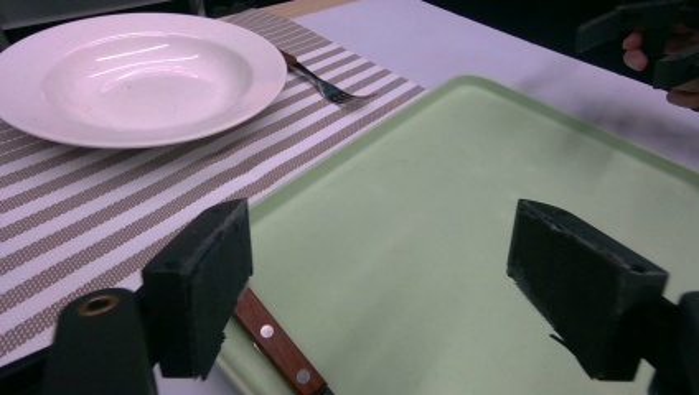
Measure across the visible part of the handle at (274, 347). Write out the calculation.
Actual size ≈ 1.1 cm
Endpoints: (267, 354), (287, 338)
Size in pixels = sqrt((287 - 267)^2 + (354 - 338)^2) = 26 px
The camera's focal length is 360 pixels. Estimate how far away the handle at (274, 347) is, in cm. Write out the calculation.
Depth = focal length * actual size / size in pixels = 360 * 1.1 / 26 = 15.2 cm
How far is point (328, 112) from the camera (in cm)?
32.9
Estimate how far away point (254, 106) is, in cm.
26.8
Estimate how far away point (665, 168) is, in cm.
32.3
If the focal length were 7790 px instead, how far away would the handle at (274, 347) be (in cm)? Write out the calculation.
Depth = focal length * actual size / size in pixels = 7790 * 1.1 / 26 = 329.6 cm
